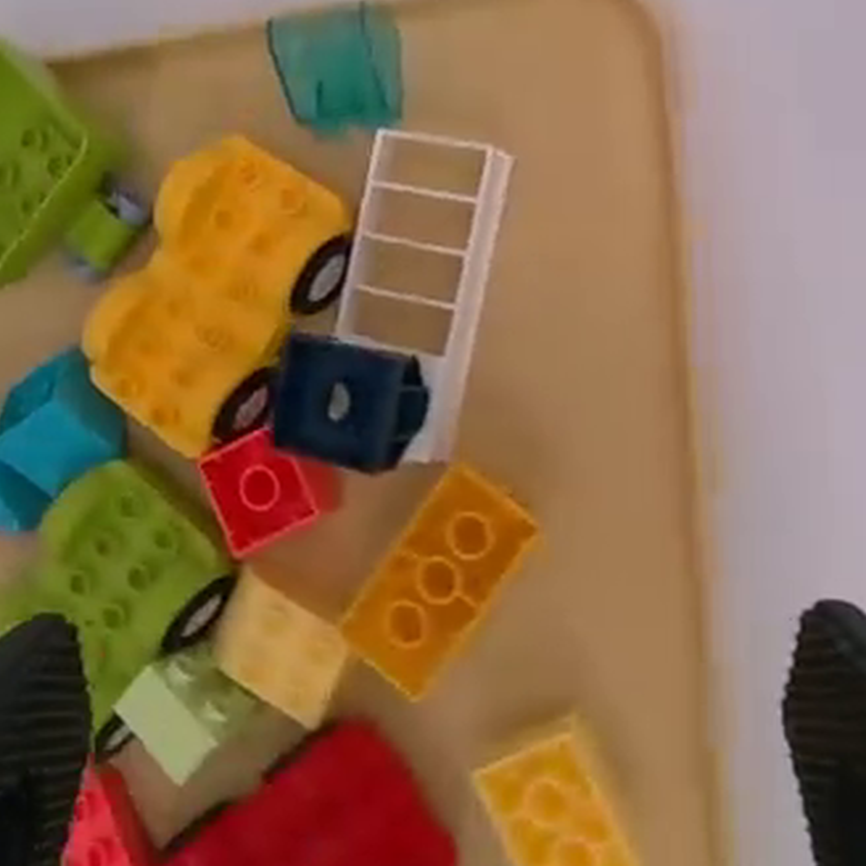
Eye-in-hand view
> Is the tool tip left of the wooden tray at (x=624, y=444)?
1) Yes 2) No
1)
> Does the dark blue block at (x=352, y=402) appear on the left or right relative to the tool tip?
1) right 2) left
2)
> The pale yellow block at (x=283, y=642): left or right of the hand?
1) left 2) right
1)
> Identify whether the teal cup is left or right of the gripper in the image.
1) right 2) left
2)
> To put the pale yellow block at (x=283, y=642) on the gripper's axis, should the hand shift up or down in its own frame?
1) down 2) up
1)
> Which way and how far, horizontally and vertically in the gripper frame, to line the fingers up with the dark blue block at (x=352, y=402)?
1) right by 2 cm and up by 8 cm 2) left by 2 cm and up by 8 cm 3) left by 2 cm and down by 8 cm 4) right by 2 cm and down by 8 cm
3)
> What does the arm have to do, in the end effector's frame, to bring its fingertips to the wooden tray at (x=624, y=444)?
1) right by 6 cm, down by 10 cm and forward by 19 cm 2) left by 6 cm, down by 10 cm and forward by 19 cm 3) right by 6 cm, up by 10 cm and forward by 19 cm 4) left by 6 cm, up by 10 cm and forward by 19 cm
1)
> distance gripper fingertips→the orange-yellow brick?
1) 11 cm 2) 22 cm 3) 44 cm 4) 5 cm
2)
